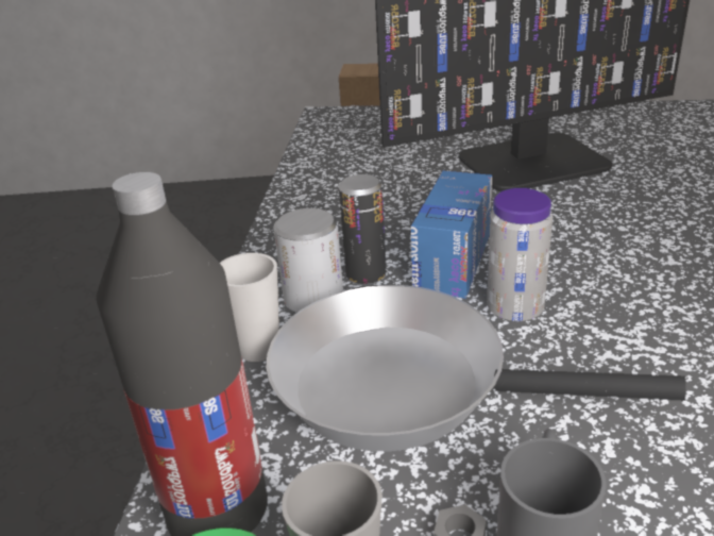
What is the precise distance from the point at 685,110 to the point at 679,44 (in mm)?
234

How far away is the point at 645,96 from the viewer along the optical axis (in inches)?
47.31

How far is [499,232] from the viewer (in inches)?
30.41

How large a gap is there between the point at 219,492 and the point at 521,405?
311 millimetres

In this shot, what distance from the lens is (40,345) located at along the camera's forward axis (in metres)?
2.363

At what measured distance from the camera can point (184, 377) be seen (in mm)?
499

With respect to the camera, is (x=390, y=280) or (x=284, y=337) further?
(x=390, y=280)

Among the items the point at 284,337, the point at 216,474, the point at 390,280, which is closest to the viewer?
the point at 216,474

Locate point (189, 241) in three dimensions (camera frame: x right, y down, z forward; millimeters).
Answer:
(-112, -18, 488)

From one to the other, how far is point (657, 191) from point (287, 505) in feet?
2.727

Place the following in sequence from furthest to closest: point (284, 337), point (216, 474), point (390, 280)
point (390, 280), point (284, 337), point (216, 474)

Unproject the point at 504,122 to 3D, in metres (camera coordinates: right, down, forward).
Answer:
(0.236, -0.233, 1.139)

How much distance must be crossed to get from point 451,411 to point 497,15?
626mm

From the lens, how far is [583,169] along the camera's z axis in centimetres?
114.4

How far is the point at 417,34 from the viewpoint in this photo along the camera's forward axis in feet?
3.347

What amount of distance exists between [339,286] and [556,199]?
412 mm

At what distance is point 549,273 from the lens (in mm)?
909

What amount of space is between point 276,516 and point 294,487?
0.128 metres

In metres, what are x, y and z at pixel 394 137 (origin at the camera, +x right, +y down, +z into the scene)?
(0.058, -0.199, 1.090)

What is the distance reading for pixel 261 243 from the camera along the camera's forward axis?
3.357ft

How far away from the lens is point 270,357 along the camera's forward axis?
731 mm

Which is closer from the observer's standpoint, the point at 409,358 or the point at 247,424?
the point at 247,424

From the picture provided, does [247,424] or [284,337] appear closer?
[247,424]
